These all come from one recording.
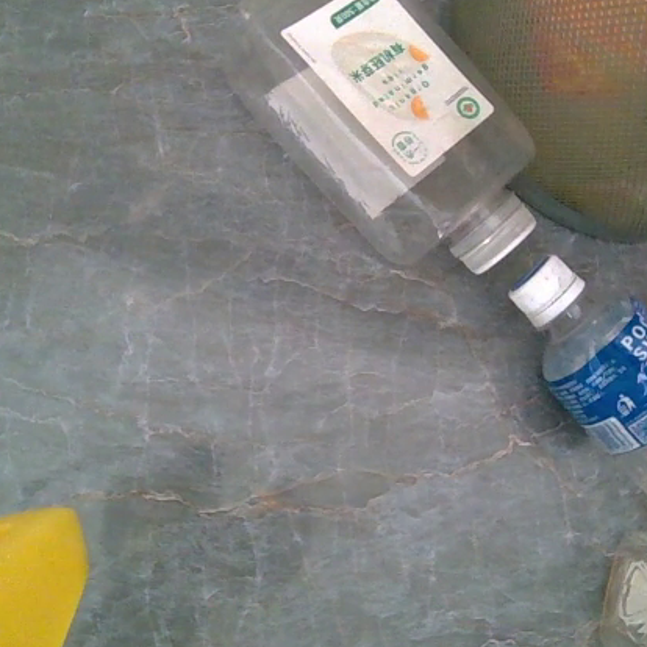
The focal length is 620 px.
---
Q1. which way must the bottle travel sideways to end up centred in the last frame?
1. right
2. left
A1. 2

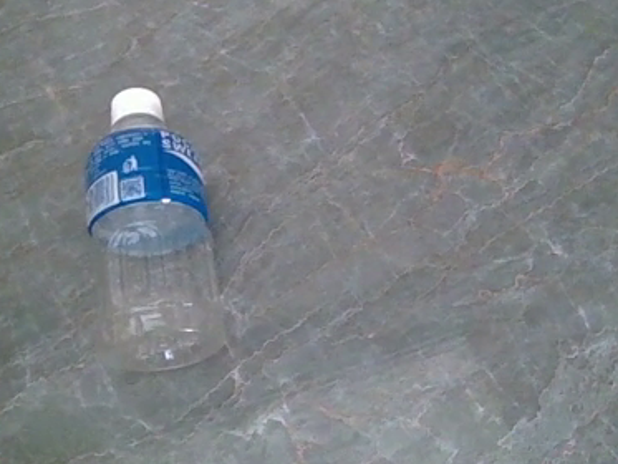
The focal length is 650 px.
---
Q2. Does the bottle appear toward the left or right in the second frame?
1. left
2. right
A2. 1

